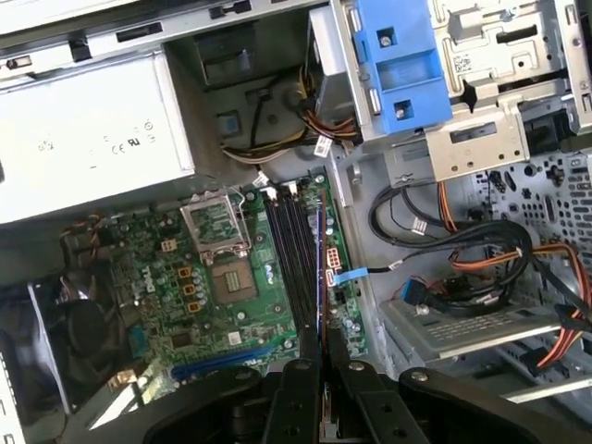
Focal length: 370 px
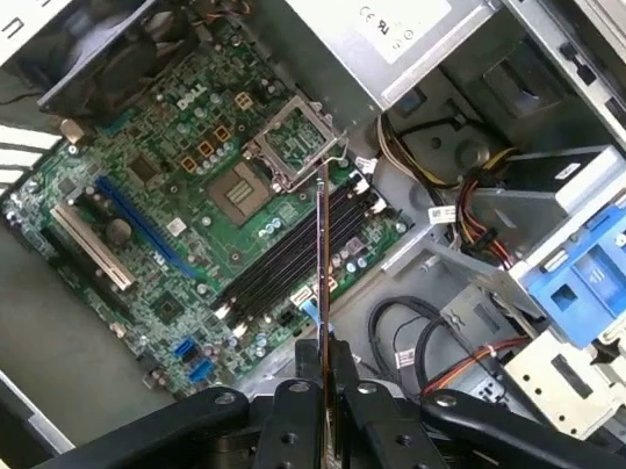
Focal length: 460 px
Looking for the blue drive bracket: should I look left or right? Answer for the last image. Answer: Right
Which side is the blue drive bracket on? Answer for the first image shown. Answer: Right
